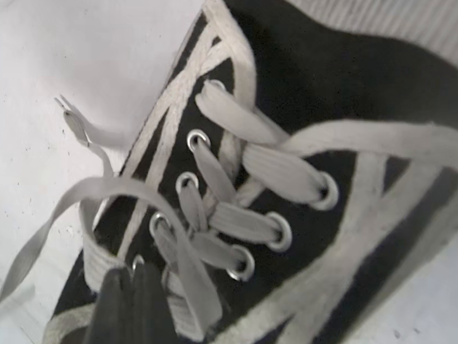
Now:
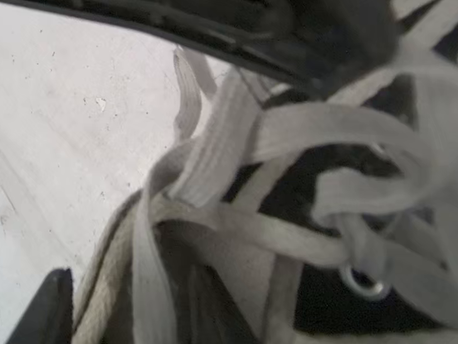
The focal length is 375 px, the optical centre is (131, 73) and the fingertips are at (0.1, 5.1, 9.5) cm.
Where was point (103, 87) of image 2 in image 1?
[67, 216]
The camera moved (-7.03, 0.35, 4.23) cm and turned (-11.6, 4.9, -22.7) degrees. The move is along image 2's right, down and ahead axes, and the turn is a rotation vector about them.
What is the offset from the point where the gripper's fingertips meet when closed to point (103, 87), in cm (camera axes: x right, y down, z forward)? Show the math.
Same point in image 1: (67, 216)
Lens distortion: small
Corrected for the turn = (67, 216) rotated by (11.6, -4.9, 22.7) degrees = (3, 98)
Parallax in x = 3 - 103 = -100 px
Pixels from centre = 3 - 131 = -128 px
Depth = (focal length * move right - pixels from centre * move ahead) / parallax = (375 * (-7.03) - (-128) * 4.23) / (-100) = (-2636.25 - (-541.44)) / (-100) = -2094.81 / (-100) = 20.9 cm
Right of the camera = (x - centre x) * depth / focal length = (103 - 131) * 20.9 / 375 = -1.6 cm
Down from the camera = (y - centre y) * depth / focal length = (87 - 73) * 20.9 / 375 = 0.8 cm
From the fingertips = (right, down, depth) - fingertips = (-1.6, 0.8, 20.9) - (0.1, 5.1, 9.5) = (-1.7, -4.3, 11.4) cm
Would the fingertips close on that exact spot? no
